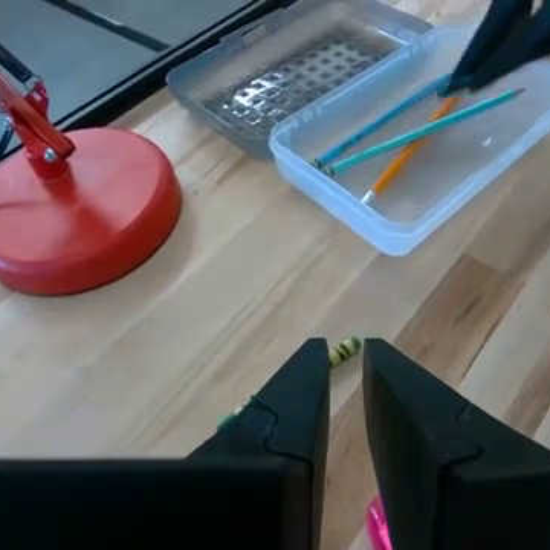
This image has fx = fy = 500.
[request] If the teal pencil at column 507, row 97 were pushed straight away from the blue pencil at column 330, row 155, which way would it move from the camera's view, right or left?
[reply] right
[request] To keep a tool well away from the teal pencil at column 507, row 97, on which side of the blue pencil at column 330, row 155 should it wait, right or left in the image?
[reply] left
